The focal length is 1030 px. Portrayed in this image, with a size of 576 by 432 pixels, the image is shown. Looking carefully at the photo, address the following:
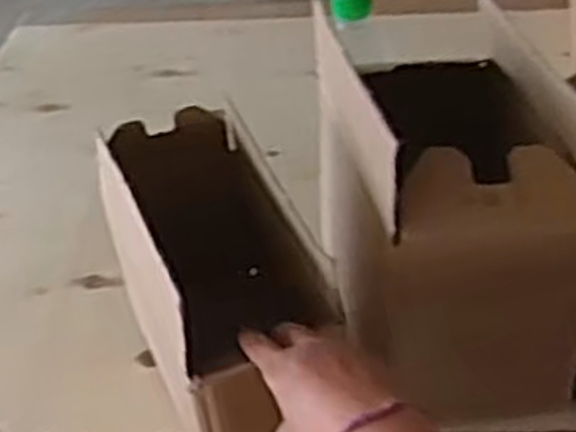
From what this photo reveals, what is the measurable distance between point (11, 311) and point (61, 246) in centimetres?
8.6

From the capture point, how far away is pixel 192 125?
731 millimetres

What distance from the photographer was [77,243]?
93.6cm

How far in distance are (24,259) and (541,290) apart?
0.483 meters

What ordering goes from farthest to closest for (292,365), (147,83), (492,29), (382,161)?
(147,83)
(492,29)
(382,161)
(292,365)

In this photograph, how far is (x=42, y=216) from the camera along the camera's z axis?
0.975 m

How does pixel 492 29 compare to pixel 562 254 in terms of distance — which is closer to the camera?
pixel 562 254

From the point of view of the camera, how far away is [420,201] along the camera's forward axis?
669mm

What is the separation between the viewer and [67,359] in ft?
2.704

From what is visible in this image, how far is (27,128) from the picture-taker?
1.103 m

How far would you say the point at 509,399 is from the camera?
0.698m

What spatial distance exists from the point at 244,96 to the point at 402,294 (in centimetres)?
44.8

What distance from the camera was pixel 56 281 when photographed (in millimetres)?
897

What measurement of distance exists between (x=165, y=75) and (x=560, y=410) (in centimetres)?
63.3

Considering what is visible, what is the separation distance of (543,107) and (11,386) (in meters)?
0.454

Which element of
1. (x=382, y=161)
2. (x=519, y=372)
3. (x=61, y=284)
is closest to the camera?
(x=382, y=161)

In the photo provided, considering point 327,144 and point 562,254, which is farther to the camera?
point 327,144

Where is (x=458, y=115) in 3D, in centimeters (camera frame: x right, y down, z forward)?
(13.8, -8.1, 83.2)

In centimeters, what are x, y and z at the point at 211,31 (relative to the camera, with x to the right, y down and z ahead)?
(-9.1, -22.0, 123.9)

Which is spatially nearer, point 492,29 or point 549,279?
point 549,279

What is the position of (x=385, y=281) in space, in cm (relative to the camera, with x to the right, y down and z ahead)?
(6.6, 4.4, 69.8)

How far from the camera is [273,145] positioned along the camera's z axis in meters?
1.017

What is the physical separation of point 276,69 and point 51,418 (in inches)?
18.99
